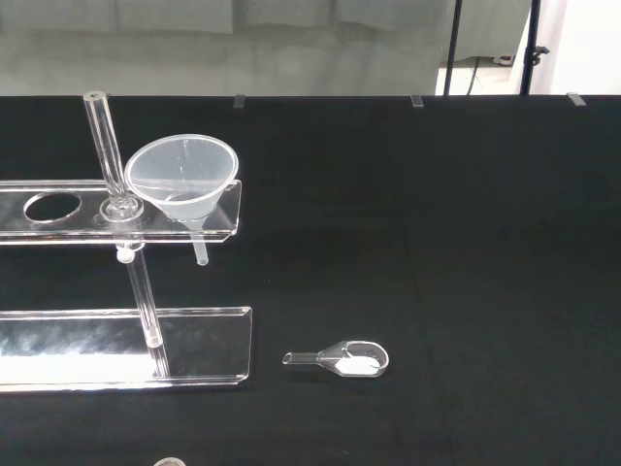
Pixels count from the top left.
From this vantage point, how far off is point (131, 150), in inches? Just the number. 35.5
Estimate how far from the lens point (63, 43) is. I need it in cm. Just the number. 129.2
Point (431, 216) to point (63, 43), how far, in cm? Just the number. 94.0
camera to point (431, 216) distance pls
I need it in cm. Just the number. 79.8
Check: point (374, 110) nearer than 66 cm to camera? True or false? False
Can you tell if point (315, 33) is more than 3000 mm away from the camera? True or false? False
